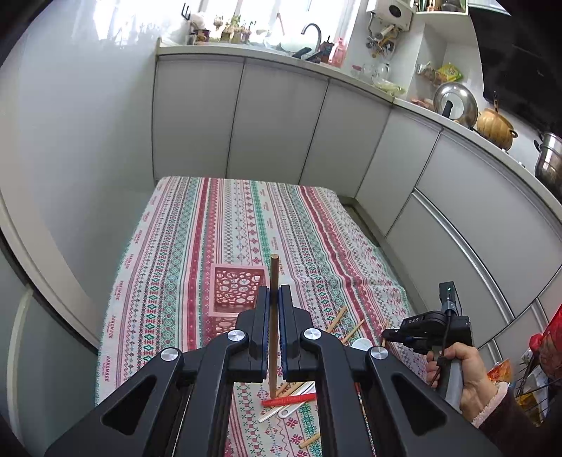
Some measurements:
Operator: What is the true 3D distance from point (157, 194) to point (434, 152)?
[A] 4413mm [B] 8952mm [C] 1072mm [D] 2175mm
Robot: [C] 1072mm
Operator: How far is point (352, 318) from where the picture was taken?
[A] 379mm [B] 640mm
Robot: [A] 379mm
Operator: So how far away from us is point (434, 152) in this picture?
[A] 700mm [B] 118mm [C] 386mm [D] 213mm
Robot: [A] 700mm
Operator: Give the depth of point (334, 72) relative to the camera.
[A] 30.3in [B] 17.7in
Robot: [A] 30.3in
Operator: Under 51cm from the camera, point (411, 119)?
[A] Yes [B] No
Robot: [B] No
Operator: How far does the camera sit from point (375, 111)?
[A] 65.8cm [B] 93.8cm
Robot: [B] 93.8cm
